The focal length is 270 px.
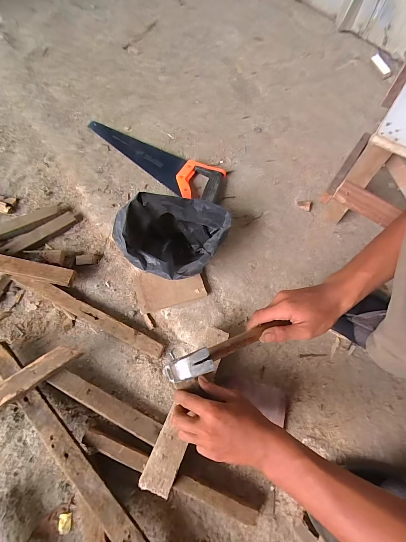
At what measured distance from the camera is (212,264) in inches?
22.13

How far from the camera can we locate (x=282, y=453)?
1.029ft

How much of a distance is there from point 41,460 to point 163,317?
11.39 inches

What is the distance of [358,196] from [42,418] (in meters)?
0.665

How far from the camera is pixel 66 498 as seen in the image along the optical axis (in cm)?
40.7

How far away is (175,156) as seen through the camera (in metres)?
0.693

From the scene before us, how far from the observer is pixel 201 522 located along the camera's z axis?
0.403m

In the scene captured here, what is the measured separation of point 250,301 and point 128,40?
968 mm

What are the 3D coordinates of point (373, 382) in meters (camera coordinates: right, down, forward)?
(0.300, 0.197, 0.477)

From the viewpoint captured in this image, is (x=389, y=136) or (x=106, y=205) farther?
(x=106, y=205)

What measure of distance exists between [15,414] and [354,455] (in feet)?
1.807

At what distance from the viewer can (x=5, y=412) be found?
447mm

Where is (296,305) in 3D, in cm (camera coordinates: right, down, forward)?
(12.8, 4.7, 36.8)

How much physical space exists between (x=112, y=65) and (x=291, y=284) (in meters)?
0.845

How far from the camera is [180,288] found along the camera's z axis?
527mm

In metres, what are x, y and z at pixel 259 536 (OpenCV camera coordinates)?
(0.083, 0.390, 0.397)

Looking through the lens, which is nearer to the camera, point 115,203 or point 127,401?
point 127,401

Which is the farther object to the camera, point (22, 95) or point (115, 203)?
point (22, 95)

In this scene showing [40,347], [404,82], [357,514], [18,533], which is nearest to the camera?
[357,514]

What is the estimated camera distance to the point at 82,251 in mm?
576

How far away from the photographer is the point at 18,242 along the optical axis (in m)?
0.556

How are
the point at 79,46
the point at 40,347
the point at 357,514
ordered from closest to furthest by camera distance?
the point at 357,514 < the point at 40,347 < the point at 79,46

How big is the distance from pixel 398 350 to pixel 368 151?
1.053ft
